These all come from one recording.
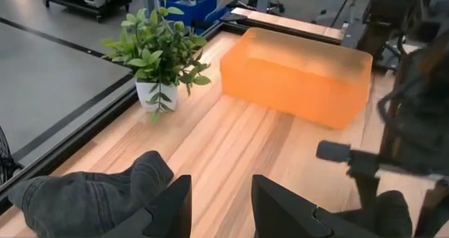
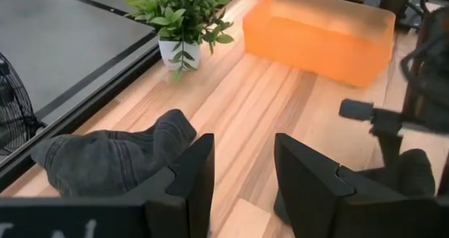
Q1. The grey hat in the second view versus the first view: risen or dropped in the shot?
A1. risen

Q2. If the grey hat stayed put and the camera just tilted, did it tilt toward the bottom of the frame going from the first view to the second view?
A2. yes

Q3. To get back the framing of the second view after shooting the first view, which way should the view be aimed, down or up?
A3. down

